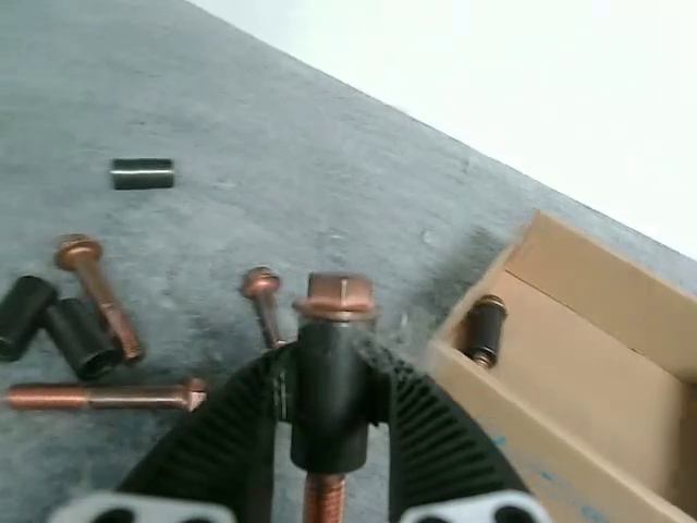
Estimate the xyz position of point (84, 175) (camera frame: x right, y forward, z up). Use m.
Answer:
(-0.163, 0.289, 0.050)

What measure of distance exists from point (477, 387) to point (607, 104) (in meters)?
0.30

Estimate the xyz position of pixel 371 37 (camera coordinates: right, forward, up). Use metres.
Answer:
(0.009, 0.455, 0.207)

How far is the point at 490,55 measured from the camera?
1.360ft

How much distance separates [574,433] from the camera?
0.25 m

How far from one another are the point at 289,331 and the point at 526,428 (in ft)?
0.39

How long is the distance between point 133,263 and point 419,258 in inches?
6.62

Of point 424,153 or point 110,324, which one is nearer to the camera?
point 110,324

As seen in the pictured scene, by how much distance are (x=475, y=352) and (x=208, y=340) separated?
0.13 metres

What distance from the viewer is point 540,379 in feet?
0.88

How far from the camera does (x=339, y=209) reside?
33.3cm

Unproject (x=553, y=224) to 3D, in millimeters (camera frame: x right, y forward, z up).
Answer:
(117, 300, 23)

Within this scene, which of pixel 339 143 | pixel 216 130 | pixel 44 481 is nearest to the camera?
pixel 44 481

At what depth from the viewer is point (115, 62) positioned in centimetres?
39.8

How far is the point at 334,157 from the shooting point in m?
0.38

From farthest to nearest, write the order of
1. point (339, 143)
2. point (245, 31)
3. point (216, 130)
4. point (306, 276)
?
point (245, 31)
point (339, 143)
point (216, 130)
point (306, 276)

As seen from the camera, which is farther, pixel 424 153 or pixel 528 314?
pixel 424 153

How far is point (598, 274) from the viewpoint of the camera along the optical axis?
299mm

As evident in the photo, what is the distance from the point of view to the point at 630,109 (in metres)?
0.39

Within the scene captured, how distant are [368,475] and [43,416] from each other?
0.13 metres

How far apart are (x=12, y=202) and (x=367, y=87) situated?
323 mm

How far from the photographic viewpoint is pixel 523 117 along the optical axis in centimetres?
42.7

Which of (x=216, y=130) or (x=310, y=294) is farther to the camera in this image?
(x=216, y=130)
